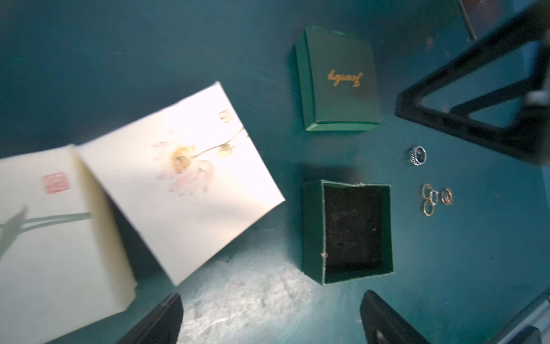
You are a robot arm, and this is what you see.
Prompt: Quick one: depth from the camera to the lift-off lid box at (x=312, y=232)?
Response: 16.8 centimeters

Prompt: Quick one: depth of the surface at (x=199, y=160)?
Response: 12.1 centimeters

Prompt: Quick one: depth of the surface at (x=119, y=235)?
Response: 13.2 centimeters

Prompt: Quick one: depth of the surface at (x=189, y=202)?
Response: 11.8 centimeters

